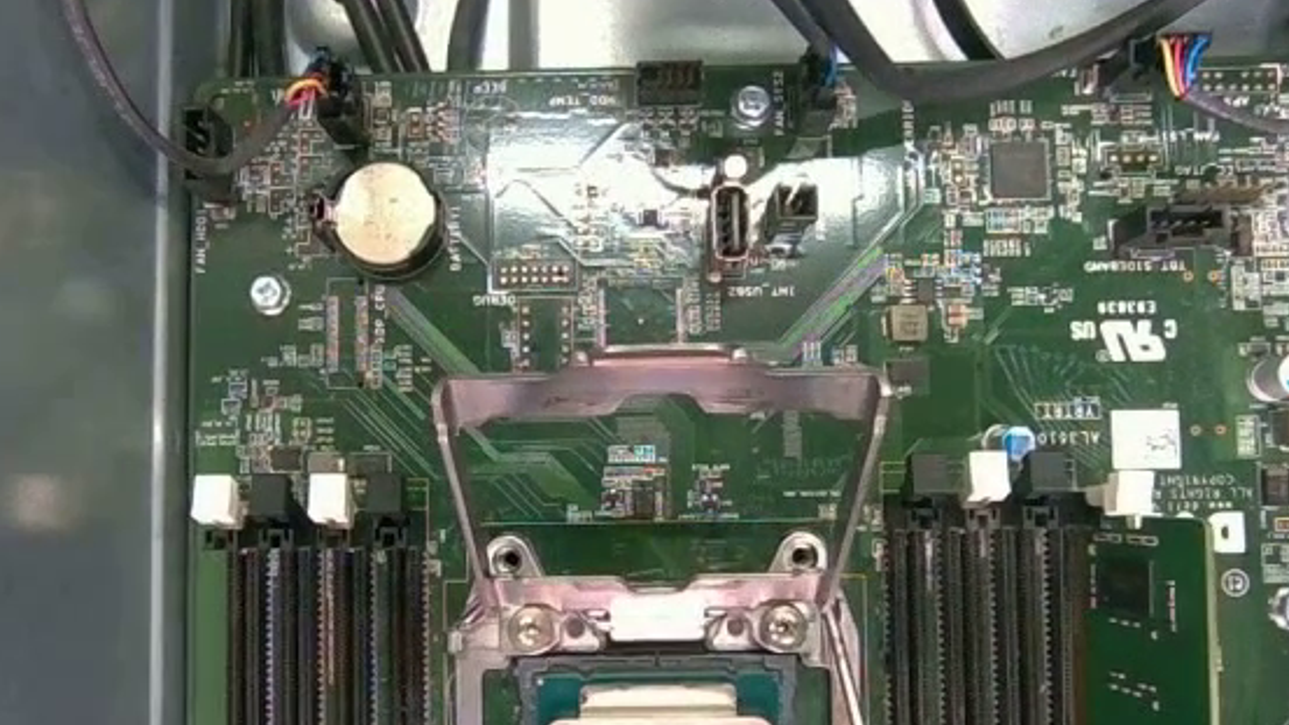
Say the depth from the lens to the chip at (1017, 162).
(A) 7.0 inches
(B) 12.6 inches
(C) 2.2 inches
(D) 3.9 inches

(A) 7.0 inches

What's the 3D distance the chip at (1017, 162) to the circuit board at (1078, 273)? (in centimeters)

2.5 centimeters

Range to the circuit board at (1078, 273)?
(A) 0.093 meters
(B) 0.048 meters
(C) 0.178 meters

(C) 0.178 meters

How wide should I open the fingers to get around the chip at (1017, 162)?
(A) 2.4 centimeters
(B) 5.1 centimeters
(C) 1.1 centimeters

(C) 1.1 centimeters

